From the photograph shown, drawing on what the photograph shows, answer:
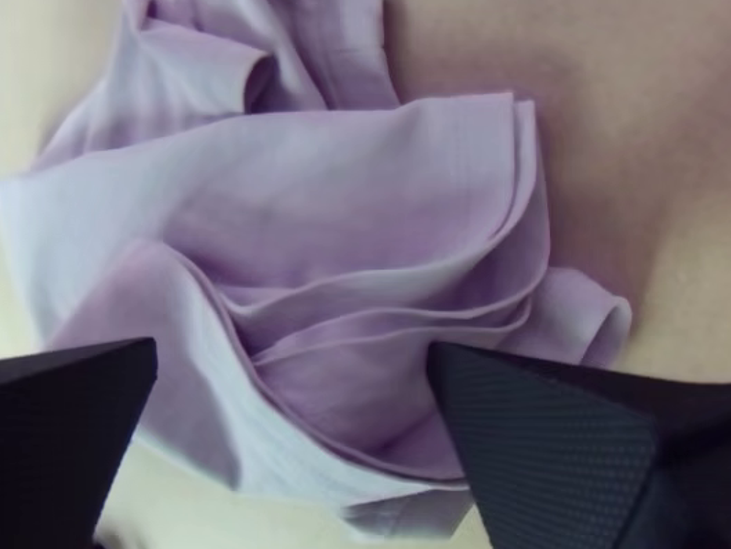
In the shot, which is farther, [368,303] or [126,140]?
[126,140]

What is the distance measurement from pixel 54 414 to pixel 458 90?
13.0 centimetres

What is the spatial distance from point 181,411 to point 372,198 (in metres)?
0.09

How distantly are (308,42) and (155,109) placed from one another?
2.39 inches

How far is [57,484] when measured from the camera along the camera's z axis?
2.54 inches

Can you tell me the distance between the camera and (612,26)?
0.10 metres

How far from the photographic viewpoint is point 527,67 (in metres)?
0.12

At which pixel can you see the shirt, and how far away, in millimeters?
[353, 208], 122 millimeters

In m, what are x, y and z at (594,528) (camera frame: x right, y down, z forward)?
(0.036, 0.039, 0.059)

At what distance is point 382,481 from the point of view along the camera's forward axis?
12.1 cm

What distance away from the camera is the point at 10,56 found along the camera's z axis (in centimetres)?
26.3

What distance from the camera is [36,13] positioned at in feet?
0.76

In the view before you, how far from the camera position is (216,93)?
13.2 cm

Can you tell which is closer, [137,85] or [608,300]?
[608,300]

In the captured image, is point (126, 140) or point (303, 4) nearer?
point (303, 4)

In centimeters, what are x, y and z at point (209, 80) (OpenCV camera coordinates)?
(-4.7, -5.9, 13.1)

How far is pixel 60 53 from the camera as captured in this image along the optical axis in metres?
0.23

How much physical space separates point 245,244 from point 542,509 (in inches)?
4.14
